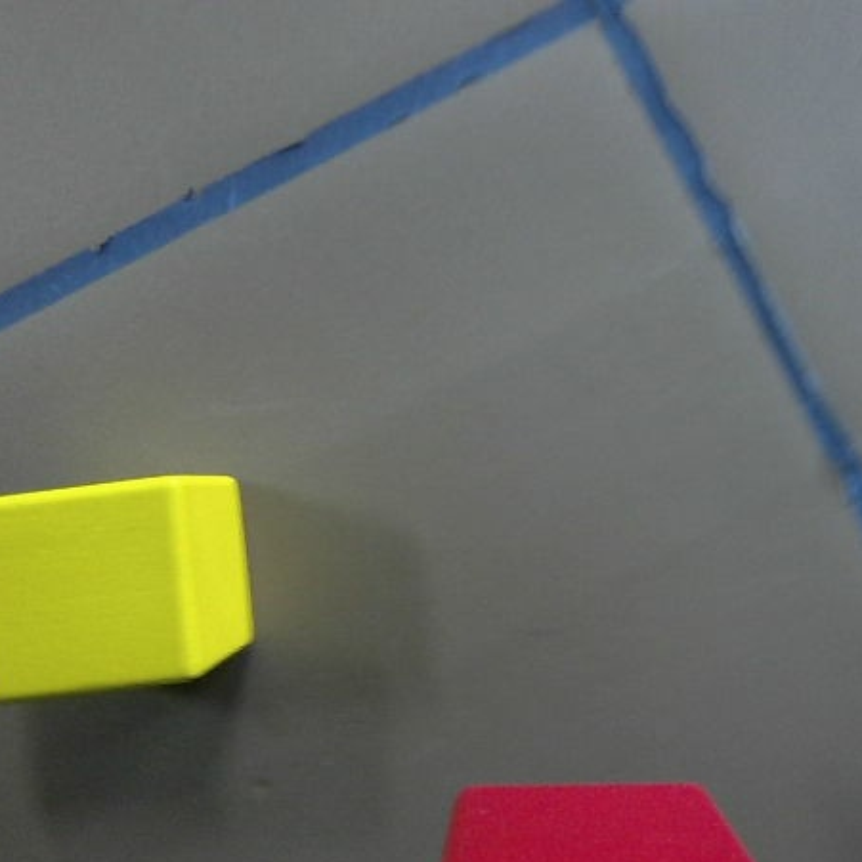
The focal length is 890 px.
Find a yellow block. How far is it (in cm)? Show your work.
Location: (109, 583)
Edge pixels: (100, 483), (122, 685)
Size in pixels = sqrt((122 - 100)**2 + (685 - 483)**2) = 203 px
Actual size ~ 4.8 cm
Depth = focal length * actual size / size in pixels = 890 * 4.8 / 203 = 21.0 cm
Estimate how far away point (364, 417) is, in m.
0.261
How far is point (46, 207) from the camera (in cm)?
25.9
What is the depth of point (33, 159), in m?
0.259
